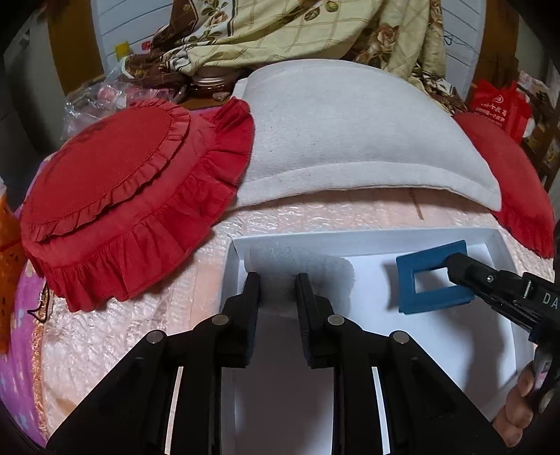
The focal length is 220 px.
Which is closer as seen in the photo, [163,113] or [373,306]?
[373,306]

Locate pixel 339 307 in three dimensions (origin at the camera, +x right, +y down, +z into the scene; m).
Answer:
(0.044, 0.055, 0.140)

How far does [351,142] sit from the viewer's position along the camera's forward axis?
0.600 feet

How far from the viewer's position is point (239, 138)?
0.191 m

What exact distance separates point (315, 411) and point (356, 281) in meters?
0.115

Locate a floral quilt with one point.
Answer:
(297,32)

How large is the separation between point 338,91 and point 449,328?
10.68 inches

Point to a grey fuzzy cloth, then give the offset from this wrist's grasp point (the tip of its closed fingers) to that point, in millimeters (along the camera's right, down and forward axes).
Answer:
(297,262), offset (15, -11, 21)

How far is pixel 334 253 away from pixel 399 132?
141 mm

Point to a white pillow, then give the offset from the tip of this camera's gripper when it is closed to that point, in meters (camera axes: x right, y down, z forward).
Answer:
[350, 139], offset (0.069, -0.119, 0.052)

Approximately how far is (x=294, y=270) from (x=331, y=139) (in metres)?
0.124

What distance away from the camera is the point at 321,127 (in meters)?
0.185

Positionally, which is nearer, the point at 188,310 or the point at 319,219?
the point at 188,310

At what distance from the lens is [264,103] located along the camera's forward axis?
20.3cm

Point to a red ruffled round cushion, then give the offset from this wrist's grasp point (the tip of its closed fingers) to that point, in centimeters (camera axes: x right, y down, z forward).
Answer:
(123,196), offset (-12.4, -6.1, 1.0)

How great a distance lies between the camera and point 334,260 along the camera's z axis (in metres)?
0.154

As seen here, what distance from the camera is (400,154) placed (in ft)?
0.596

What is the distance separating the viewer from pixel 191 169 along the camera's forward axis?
0.574 ft

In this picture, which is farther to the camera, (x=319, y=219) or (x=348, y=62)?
(x=348, y=62)

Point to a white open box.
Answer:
(501, 246)

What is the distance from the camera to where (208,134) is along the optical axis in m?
0.198

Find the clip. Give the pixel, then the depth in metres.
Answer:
[433, 305], 0.125 metres

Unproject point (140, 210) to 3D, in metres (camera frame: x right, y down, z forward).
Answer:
(-0.107, -0.015, 0.145)
